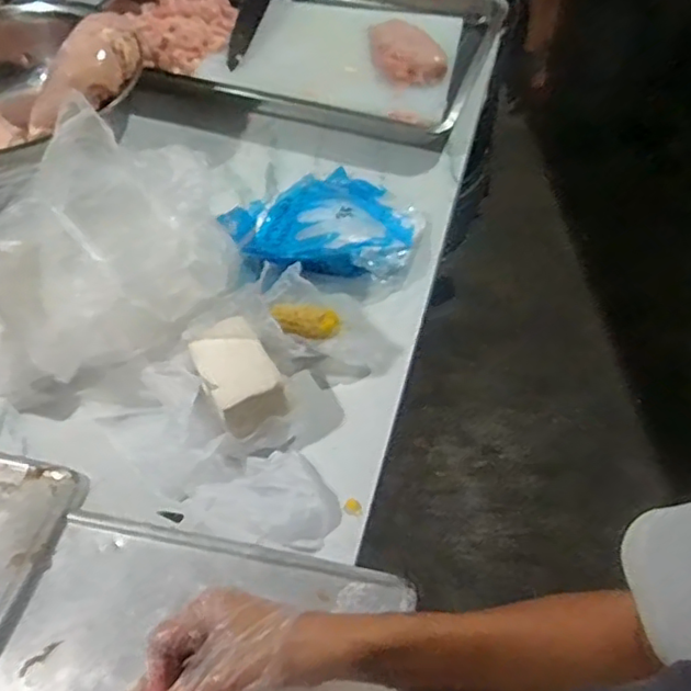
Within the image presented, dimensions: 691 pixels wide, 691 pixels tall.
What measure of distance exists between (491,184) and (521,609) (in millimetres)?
1587

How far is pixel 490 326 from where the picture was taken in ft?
5.490

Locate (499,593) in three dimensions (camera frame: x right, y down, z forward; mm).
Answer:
(293, 472, 1245)

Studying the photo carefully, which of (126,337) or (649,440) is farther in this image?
(649,440)

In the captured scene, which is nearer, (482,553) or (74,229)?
(74,229)

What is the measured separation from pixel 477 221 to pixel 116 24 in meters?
1.216

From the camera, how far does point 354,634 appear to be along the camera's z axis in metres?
0.392

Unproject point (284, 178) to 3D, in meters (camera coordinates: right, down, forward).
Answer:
(-0.076, -0.208, 0.816)

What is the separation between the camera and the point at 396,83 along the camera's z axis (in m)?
0.908

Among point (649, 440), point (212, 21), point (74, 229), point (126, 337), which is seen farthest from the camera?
point (649, 440)

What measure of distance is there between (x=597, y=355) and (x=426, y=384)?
1.858ft

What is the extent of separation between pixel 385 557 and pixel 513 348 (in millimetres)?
669

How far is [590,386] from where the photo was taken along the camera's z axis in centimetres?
165.9

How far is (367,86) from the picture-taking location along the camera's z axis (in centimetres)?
89.0

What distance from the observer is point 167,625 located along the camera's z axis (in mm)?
402

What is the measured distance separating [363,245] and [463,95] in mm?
306

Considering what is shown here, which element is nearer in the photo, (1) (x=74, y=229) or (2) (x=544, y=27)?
(1) (x=74, y=229)

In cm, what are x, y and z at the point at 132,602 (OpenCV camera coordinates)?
(-16.4, 19.8, 50.4)

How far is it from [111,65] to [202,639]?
615mm

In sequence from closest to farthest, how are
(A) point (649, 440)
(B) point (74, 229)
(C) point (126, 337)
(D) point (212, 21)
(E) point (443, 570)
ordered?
(B) point (74, 229) → (C) point (126, 337) → (D) point (212, 21) → (E) point (443, 570) → (A) point (649, 440)

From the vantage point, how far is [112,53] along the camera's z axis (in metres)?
0.727

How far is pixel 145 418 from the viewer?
1.941 feet

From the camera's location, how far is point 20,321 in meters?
0.595
